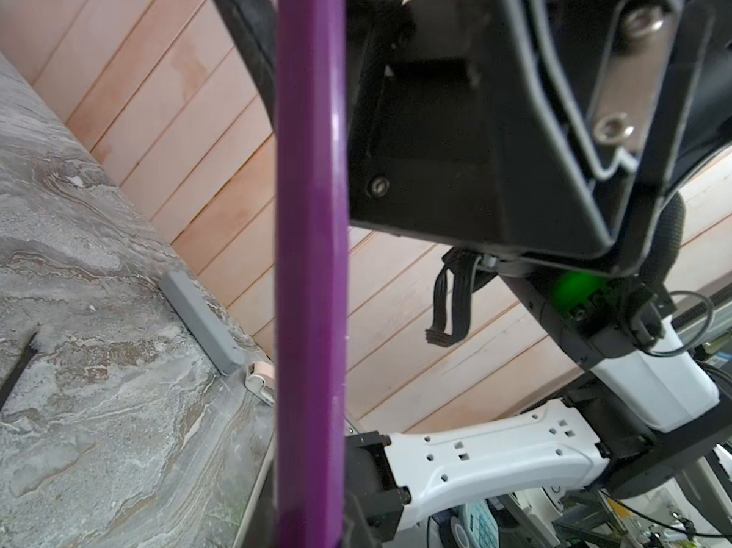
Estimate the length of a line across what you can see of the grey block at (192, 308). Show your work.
Physical span ≈ 14.1 cm
Endpoints: (166, 273), (237, 369)
Apparent span = √((237 − 166)² + (369 − 273)²) = 119 px
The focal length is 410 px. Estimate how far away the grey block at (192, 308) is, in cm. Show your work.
Distance = focal length × physical span ÷ apparent span = 410 × 14.1 ÷ 119 = 48.6 cm
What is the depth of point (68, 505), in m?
0.289
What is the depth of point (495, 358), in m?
0.688
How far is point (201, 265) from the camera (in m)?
0.680
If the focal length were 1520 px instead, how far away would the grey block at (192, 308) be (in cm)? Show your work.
Distance = focal length × physical span ÷ apparent span = 1520 × 14.1 ÷ 119 = 180.1 cm
